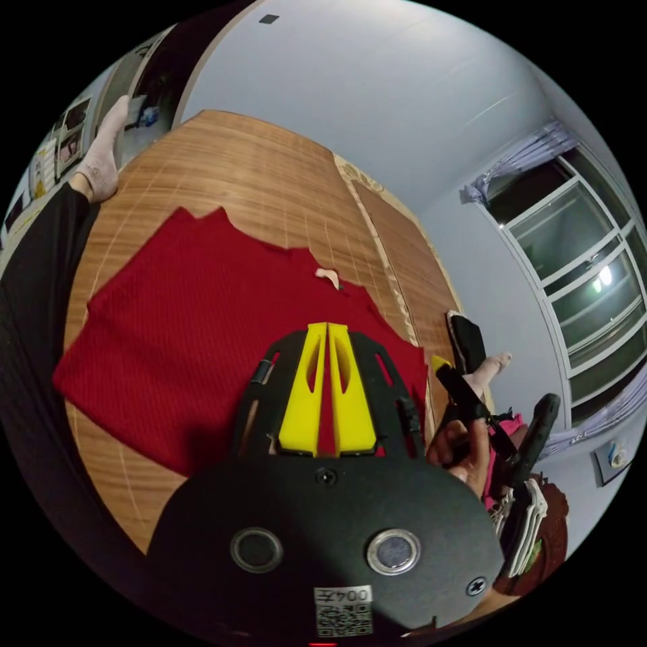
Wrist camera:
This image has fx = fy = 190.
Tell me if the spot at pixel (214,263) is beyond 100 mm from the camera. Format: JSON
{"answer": true}
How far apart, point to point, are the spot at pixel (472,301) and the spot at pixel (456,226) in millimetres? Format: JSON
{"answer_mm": 970}
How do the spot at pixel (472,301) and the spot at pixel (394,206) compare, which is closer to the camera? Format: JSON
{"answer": "spot at pixel (394,206)"}
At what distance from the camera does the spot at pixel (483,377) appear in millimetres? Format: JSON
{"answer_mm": 520}
